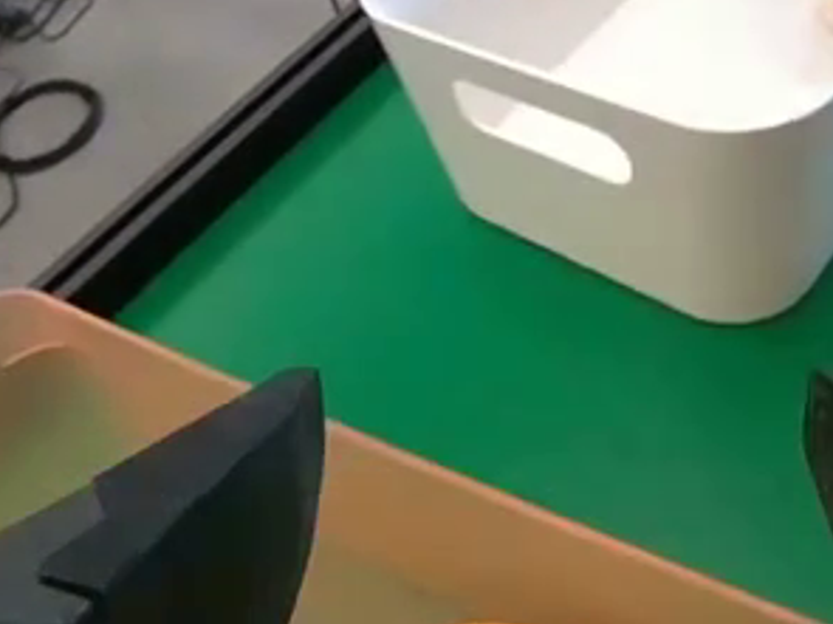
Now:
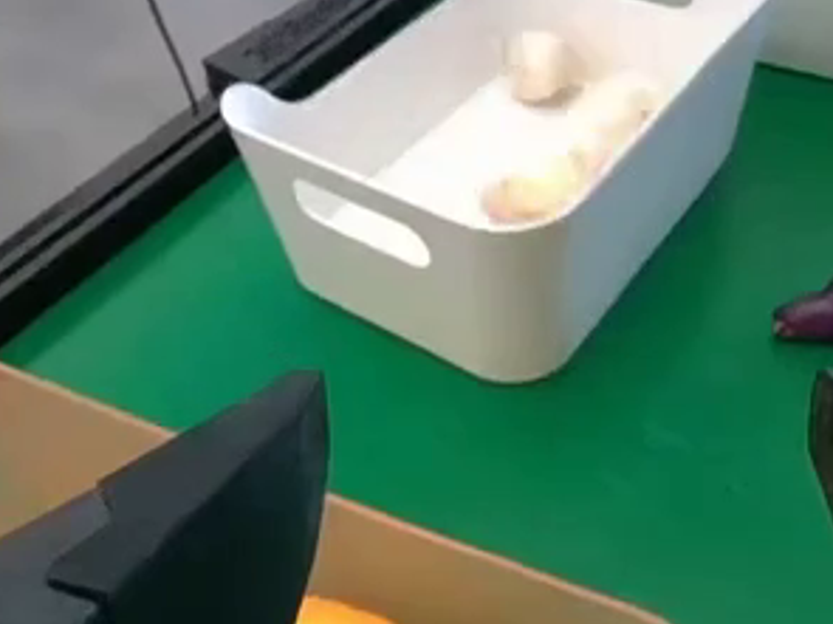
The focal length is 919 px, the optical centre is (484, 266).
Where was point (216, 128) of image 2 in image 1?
[359, 27]
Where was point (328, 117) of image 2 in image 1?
[492, 0]
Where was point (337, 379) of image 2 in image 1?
[514, 322]
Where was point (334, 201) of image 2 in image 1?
[504, 105]
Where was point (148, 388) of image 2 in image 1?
[286, 338]
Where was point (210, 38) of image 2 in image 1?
out of view
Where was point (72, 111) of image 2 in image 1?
[224, 33]
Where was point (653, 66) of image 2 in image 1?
out of view
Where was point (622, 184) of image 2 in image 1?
out of view
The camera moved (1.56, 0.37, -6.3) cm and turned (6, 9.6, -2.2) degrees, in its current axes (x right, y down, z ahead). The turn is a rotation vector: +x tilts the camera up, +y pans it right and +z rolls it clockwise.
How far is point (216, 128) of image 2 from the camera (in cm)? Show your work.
Match in image 1: (359, 27)
Lens distortion: small
Without the rotation = (359, 27) rotated by (-6, -9.6, 2.2) degrees = (209, 113)
Parallax in y = 113 − 128 = -15 px
Pixels from centre = 113 − 266 = -153 px
Depth = (focal length × move down − pixels from centre × move ahead) / parallax = (919 × 0.37 − (-153) × (-6.3)) / (-15) = (340.03 − 963.9) / (-15) = -623.87 / (-15) = 41.6 cm
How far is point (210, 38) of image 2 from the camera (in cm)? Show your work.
Match in image 1: out of view, so can't triangulate
Estimated depth ≈ 227.7 cm
